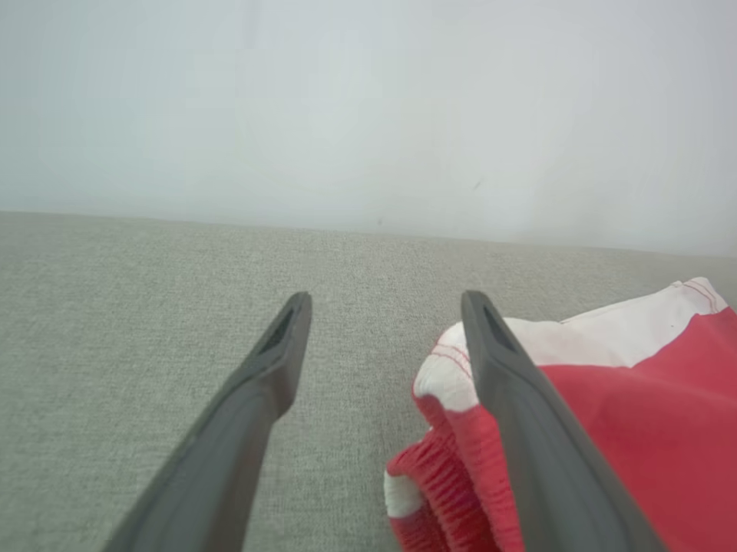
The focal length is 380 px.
Query: Measure pixel 332,70 to pixel 28,197, straight line. (in millimeters)
Result: 379
Query: For this photo, is pixel 80,149 or pixel 201,369 closer to the camera?
Result: pixel 201,369
Query: Please compute the straight-line distance between pixel 327,214 and pixel 511,31. (in millimeters)
Result: 281
Query: Need depth of pixel 511,31 from the camera. (in millimeters)
Result: 379
